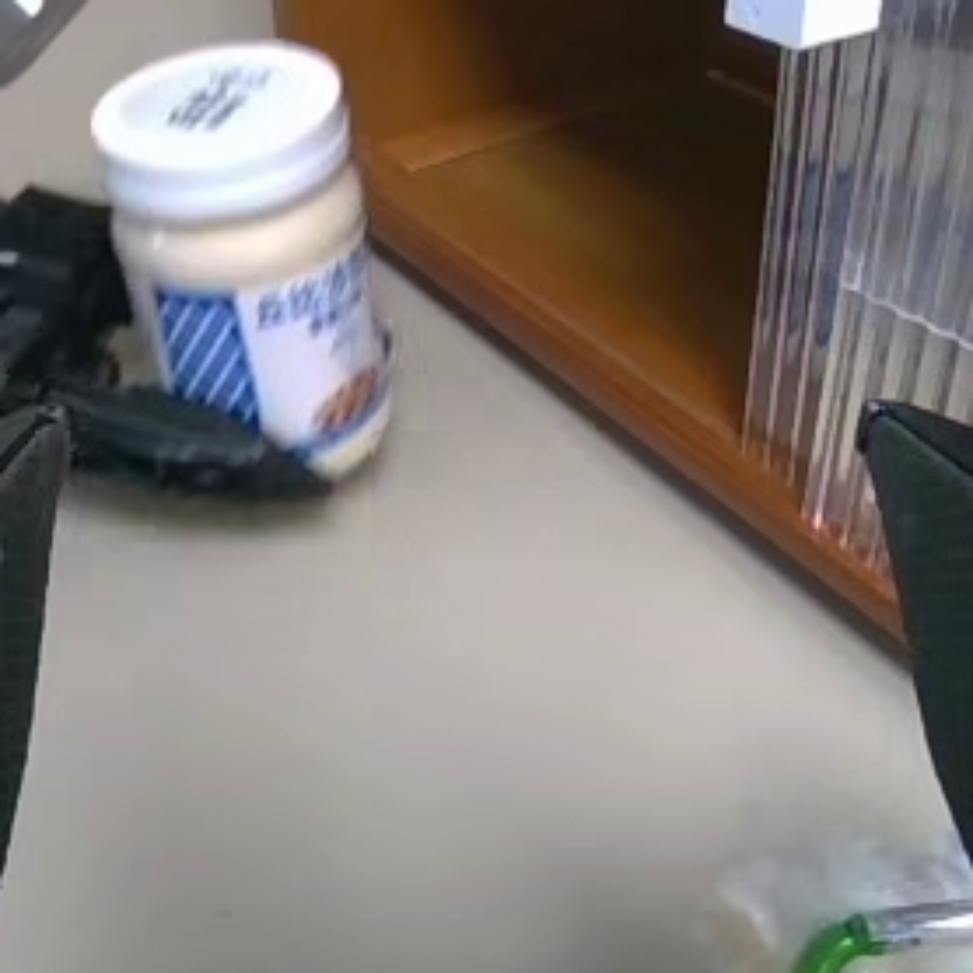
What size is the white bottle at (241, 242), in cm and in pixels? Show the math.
True size ≈ 9.1 cm
Endpoints: (207, 52), (278, 441)
Size in pixels = √((278 - 207)² + (441 - 52)²) = 395 px
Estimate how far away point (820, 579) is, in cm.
32.0
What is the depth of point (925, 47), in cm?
22.9
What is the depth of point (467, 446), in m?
0.37
